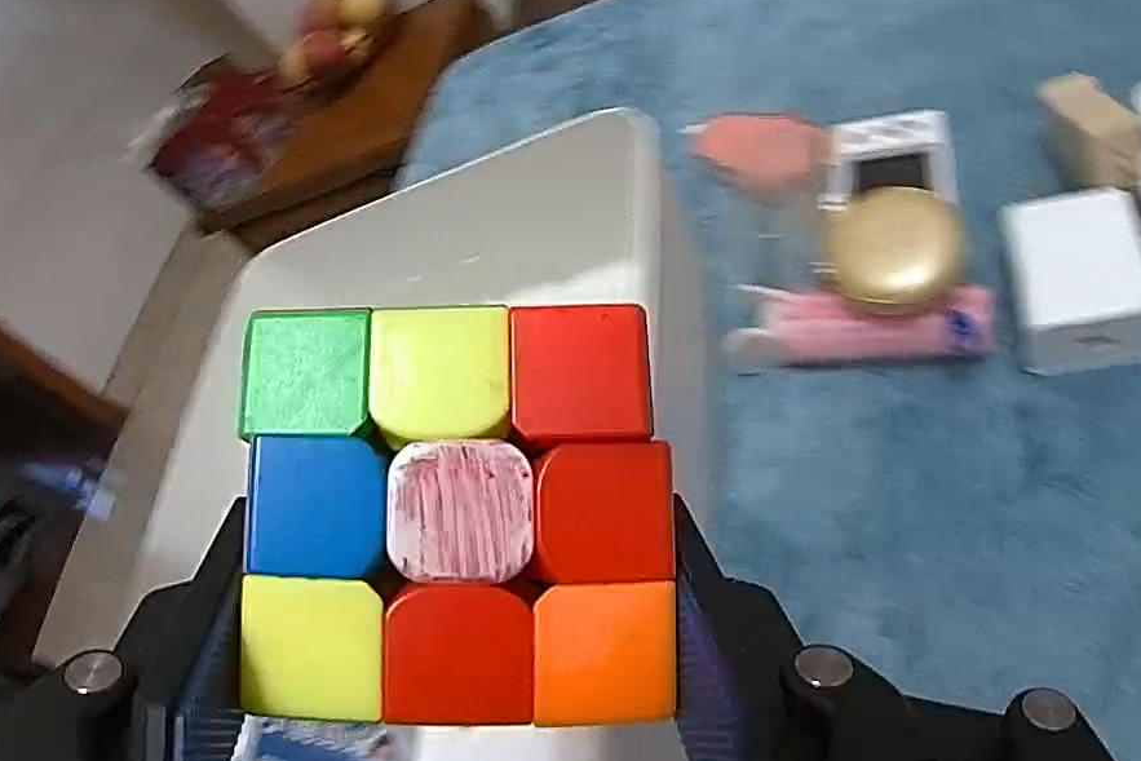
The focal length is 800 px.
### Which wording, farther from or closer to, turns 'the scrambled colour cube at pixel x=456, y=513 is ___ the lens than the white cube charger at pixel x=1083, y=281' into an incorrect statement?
farther from

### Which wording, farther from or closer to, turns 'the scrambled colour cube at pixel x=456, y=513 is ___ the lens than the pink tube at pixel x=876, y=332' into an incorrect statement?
farther from

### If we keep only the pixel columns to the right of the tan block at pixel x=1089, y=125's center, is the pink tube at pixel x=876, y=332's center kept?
no

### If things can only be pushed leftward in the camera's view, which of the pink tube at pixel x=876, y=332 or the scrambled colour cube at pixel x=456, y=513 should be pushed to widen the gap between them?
the scrambled colour cube

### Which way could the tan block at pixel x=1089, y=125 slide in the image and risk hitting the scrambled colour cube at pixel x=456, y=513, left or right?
left

